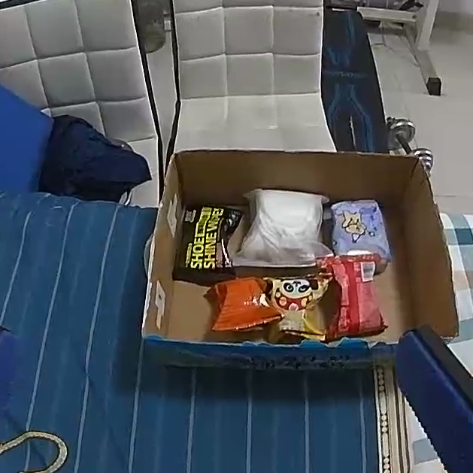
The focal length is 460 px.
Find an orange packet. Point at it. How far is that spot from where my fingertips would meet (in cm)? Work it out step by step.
Where the fingertips would meet: at (203, 313), depth ≈ 13.1 cm
Orange packet: at (237, 303), depth ≈ 51.4 cm
Ahead = object depth − fingertip depth = 51.4 − 13.1 = 38.3 cm
Right of the fingertips ≈ 3.7 cm
Down from the fingertips ≈ 9.1 cm
Distance = √(ahead² + right² + down²) = √(38.3² + 3.7² + 9.1²) = 39.5 cm
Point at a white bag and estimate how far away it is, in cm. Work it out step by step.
Position in the image: (282, 224)
Edge pixels: (281, 265), (282, 190)
Apparent size = √((282 − 281)² + (265 − 190)²) = 75 px
Real size ≈ 9.8 cm
Distance = focal length × real size ÷ apparent size = 460 × 9.8 ÷ 75 = 60.1 cm
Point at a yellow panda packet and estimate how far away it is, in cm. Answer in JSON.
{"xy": [301, 303], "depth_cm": 51.3}
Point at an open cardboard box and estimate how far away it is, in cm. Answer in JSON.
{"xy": [425, 239], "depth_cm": 52.9}
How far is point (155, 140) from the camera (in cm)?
117.0
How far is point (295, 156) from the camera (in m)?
0.575
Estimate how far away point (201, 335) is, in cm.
54.4
